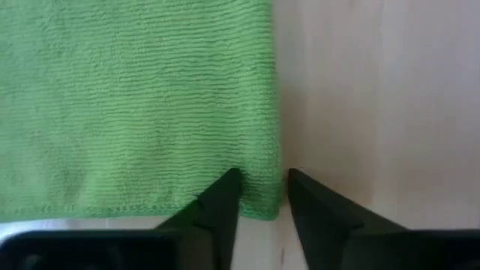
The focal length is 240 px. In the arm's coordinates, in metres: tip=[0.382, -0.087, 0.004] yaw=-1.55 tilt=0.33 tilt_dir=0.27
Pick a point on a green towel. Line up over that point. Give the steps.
Green towel: at (136, 106)
Where the gripper would land: (264, 179)
Offset right in the image: about -0.058 m
Offset up in the image: about 0.033 m
Image right, in the arm's axes = (cos(yaw), sin(yaw)) = (cos(-1.55), sin(-1.55)) = (0.021, -1.000)
Image up, in the arm's axes = (-sin(yaw), cos(yaw)) = (1.000, 0.021)
Move = offset right * image right + offset up * image up = -0.058 * (0.021, -1.000) + 0.033 * (1.000, 0.021) = (0.032, 0.059) m
New position = tip + move = (0.382, -0.087) + (0.032, 0.059) = (0.414, -0.028) m
Distance to move = sqrt(0.032^2 + 0.059^2) = 0.067 m
Lined up already (within 0.02 m)? 0.067 >= 0.02, so no
